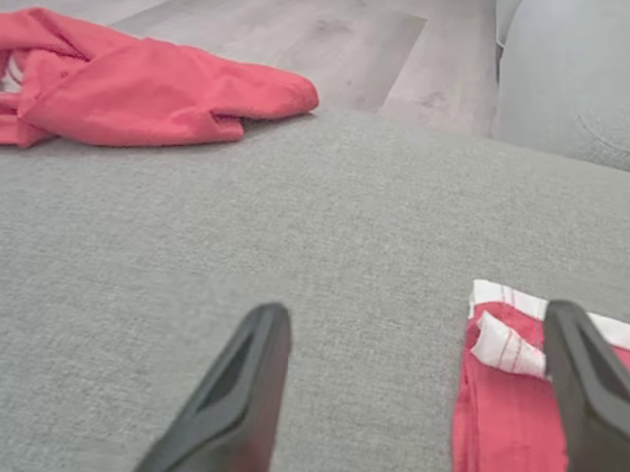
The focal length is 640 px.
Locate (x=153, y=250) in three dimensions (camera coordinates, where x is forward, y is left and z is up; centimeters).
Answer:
(29.4, 7.0, -0.7)

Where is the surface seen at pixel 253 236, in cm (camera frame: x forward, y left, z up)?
(30.8, 2.8, -0.1)

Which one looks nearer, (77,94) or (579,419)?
(579,419)

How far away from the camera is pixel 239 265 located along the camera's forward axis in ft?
0.946

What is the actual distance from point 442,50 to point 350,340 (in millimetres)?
1963

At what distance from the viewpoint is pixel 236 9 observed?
2.058 meters

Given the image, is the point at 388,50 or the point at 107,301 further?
the point at 388,50

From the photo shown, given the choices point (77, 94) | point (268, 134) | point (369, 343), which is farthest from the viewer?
point (268, 134)

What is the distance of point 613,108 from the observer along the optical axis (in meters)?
0.677

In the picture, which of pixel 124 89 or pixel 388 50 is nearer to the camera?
pixel 124 89

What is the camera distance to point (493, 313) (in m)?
0.251

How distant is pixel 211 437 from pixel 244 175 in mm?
290

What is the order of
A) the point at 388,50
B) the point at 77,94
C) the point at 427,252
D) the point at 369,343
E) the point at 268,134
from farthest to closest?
1. the point at 388,50
2. the point at 268,134
3. the point at 77,94
4. the point at 427,252
5. the point at 369,343

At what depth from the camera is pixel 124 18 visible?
1810 millimetres

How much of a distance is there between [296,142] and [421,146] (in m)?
0.087

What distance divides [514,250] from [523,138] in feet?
1.862

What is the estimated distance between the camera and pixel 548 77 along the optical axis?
87.4 centimetres

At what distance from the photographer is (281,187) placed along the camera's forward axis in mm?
351

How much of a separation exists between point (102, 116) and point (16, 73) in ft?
0.246

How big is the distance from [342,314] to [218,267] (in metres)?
0.059

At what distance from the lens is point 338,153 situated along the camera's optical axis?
402 mm

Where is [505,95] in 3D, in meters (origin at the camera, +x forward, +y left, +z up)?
(1.242, -0.379, 0.281)

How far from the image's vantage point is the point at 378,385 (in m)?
0.237
